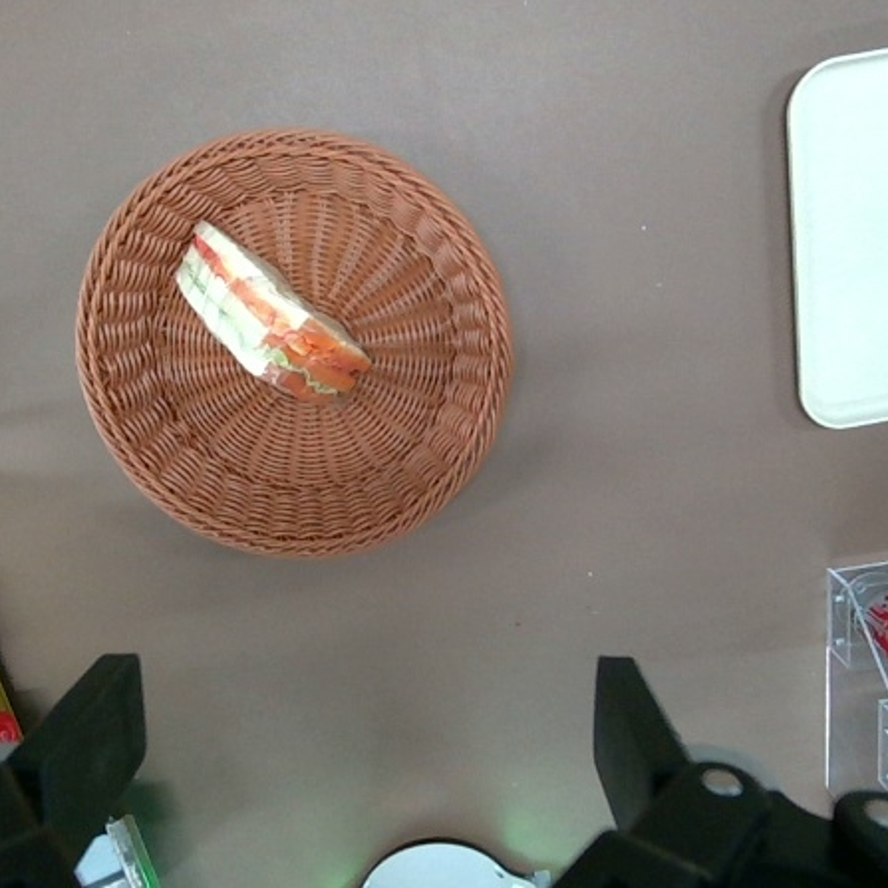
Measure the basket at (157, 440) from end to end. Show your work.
True size ≈ 29.0 cm
Edges: (76, 343), (511, 343)
Apparent size = 511 − 76 = 435 px
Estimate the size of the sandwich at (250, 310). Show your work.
True size ≈ 14.8 cm
Edges: (184, 252), (344, 393)
Apparent size = √((344 − 184)² + (393 − 252)²) = 213 px
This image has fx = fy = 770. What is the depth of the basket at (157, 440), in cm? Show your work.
Distance from the camera = focal length × true size ÷ apparent size = 770 × 29.0 ÷ 435 = 51.3 cm
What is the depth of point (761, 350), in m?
0.579
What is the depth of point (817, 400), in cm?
58.6
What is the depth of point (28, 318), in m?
0.563
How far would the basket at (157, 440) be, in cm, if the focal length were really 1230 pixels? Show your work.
Distance from the camera = focal length × true size ÷ apparent size = 1230 × 29.0 ÷ 435 = 82.0 cm
